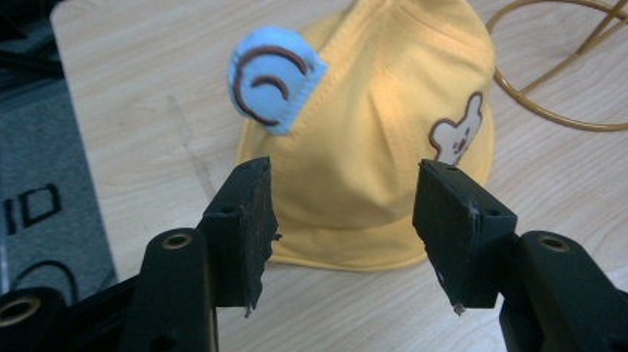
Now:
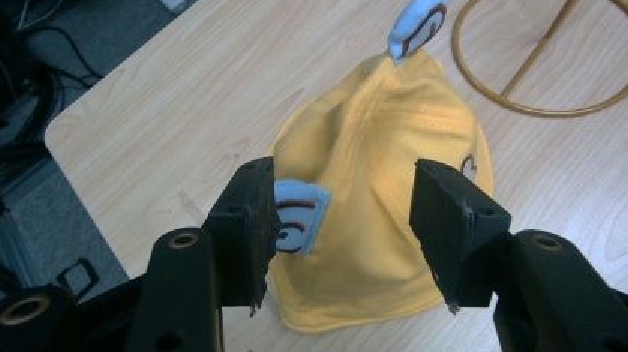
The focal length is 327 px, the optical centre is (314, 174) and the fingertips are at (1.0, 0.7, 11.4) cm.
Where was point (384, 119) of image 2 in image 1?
[403, 22]
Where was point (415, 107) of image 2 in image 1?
[438, 24]
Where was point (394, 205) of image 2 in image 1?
[388, 116]
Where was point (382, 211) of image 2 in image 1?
[374, 119]
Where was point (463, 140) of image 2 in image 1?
[478, 72]
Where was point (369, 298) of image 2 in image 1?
[331, 233]
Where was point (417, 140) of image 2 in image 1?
[431, 59]
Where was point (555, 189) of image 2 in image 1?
[551, 191]
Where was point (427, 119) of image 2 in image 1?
[447, 40]
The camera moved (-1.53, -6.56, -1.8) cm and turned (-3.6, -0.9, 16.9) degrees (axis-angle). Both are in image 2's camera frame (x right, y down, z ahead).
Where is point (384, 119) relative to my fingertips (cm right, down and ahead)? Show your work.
Match in image 1: (403, 22)
Lens distortion: small
Corrected for the turn = (403, 22) rotated by (3.6, 0.9, -16.9) degrees = (359, -25)
Parallax in y = -25 - 119 = -144 px
Pixels from centre = -25 - 174 = -199 px
Depth = (focal length · move down - pixels from centre · move ahead) / parallax = (327 · (-6.56) - (-199) · (-1.8)) / (-144) = (-2145.12 - 358.2) / (-144) = -2503.32 / (-144) = 17.4 cm
Right of the camera = (x - centre x) · depth / focal length = (384 - 314) · 17.4 / 327 = 3.7 cm
Down from the camera = (y - centre y) · depth / focal length = (119 - 174) · 17.4 / 327 = -2.9 cm
Offset = (right, down, depth) - fingertips = (3.7, -2.9, 17.4) - (1.0, 0.7, 11.4) = (2.7, -3.6, 6.0) cm
Is that point where the fingertips would close? no
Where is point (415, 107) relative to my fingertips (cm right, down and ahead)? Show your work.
Match in image 1: (438, 24)
Lens distortion: small
Corrected for the turn = (438, 24) rotated by (3.6, 0.9, -16.9) degrees = (394, -34)
Parallax in y = -34 - 107 = -141 px
Pixels from centre = -34 - 174 = -208 px
Depth = (focal length · move down - pixels from centre · move ahead) / parallax = (327 · (-6.56) - (-208) · (-1.8)) / (-141) = (-2145.12 - 374.4) / (-141) = -2519.52 / (-141) = 17.9 cm
Right of the camera = (x - centre x) · depth / focal length = (415 - 314) · 17.9 / 327 = 5.5 cm
Down from the camera = (y - centre y) · depth / focal length = (107 - 174) · 17.9 / 327 = -3.7 cm
Offset = (right, down, depth) - fingertips = (5.5, -3.7, 17.9) - (1.0, 0.7, 11.4) = (4.5, -4.4, 6.5) cm
Is that point where the fingertips would close? no
